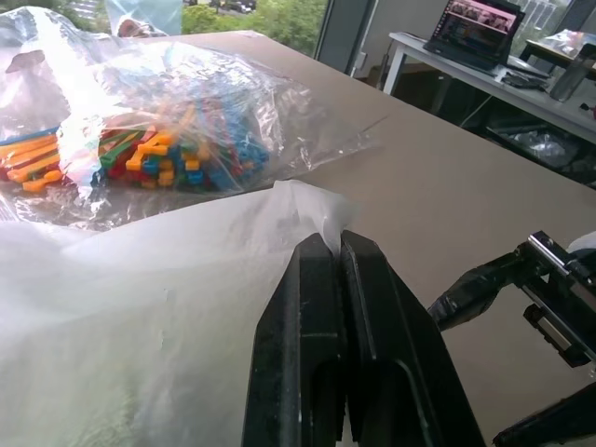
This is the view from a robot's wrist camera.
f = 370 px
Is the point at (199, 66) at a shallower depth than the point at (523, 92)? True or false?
true

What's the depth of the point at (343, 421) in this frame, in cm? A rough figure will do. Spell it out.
six centimetres

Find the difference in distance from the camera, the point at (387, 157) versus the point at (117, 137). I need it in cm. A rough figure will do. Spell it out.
sixteen centimetres

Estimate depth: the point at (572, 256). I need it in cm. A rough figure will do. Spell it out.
fifteen centimetres

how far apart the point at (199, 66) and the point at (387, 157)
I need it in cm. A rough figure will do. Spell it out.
twenty-three centimetres

